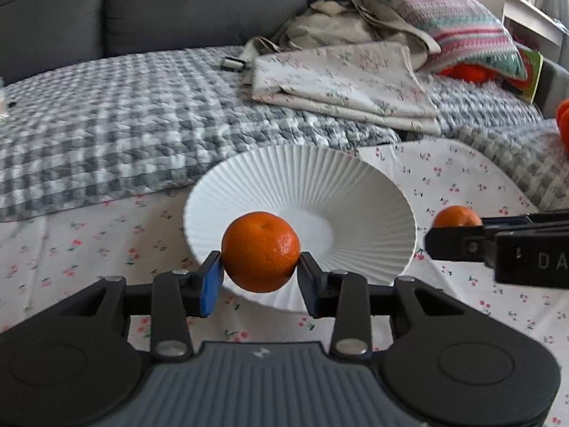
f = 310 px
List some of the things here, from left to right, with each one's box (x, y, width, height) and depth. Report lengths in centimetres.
white plate: [184, 145, 232, 167], 31.1 cm
folded floral cloth: [251, 42, 189, 92], 49.4 cm

